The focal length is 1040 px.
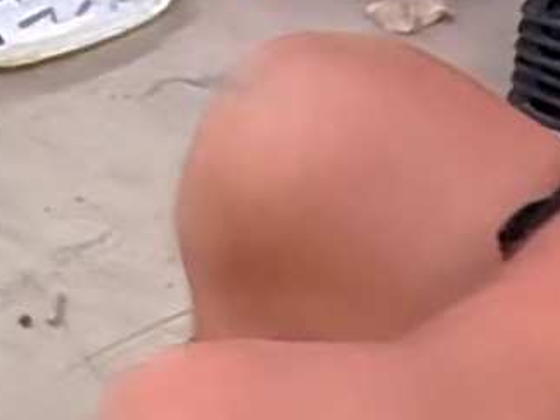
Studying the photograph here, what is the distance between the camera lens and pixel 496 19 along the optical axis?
1392 millimetres

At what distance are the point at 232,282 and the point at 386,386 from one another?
19.1cm

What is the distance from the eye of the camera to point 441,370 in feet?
0.620

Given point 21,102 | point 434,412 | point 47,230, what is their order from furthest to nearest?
point 21,102 > point 47,230 > point 434,412

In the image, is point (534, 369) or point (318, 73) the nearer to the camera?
point (534, 369)

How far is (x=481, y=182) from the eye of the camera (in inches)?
13.20

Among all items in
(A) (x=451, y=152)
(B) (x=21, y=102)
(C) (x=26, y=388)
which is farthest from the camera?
(B) (x=21, y=102)

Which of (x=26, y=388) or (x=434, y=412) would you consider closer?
(x=434, y=412)

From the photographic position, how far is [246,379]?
16.7cm

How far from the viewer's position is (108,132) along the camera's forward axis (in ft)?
3.855

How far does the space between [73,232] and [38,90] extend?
26.9 cm

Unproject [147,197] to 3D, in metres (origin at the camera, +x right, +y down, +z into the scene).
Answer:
(-0.135, -0.012, 1.065)

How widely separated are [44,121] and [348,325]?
3.048ft

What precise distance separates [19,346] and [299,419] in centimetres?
76.7

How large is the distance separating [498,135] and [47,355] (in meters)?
0.610

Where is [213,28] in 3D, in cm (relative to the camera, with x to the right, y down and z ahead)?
(-8.5, -23.0, 135.2)

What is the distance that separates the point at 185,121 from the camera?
3.923 feet

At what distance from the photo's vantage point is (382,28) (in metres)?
1.389

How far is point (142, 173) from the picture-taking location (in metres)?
1.089

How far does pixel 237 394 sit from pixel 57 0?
1.300m

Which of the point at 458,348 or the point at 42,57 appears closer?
the point at 458,348

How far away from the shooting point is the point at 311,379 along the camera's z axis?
17.3cm

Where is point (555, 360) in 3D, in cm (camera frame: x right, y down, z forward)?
(5.1, 2.8, 19.6)
